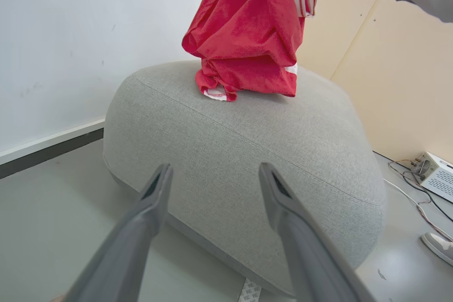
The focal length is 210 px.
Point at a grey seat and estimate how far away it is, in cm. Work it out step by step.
Position in the image: (245, 152)
Opposite edges: (130, 74), (377, 238)
Apparent span = √((377 - 130)² + (238 - 74)²) = 296 px
Real span ≈ 50.8 cm
Depth = focal length × real span / apparent span = 210 × 50.8 / 296 = 36.0 cm
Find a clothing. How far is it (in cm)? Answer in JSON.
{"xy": [249, 43], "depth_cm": 34.9}
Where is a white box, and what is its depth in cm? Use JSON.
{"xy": [449, 179], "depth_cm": 108.3}
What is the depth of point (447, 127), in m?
1.134
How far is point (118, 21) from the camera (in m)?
0.559
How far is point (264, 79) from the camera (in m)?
0.389
